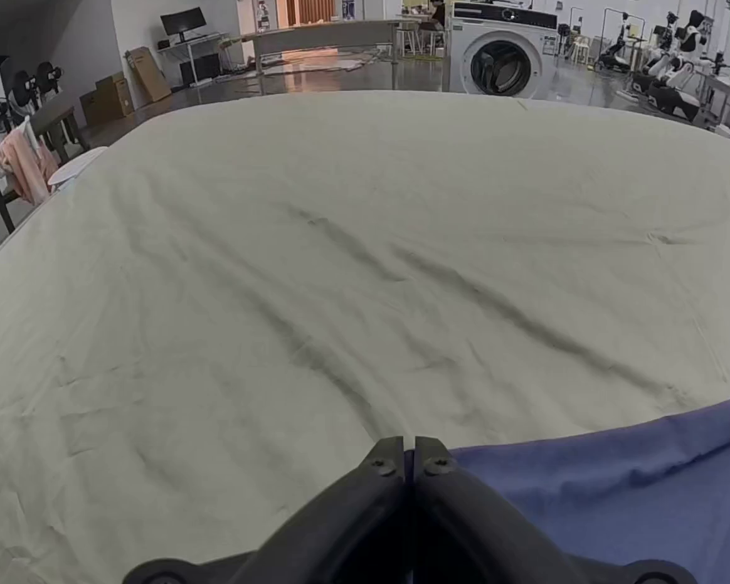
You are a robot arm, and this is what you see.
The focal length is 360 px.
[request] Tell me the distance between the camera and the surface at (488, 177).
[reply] About 398 mm.
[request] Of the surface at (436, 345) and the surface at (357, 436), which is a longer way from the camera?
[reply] It would be the surface at (436, 345).
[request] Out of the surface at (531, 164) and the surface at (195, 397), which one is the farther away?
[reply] It would be the surface at (531, 164).
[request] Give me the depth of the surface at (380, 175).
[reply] About 409 mm.
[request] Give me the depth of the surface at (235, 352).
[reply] It's roughly 238 mm from the lens.
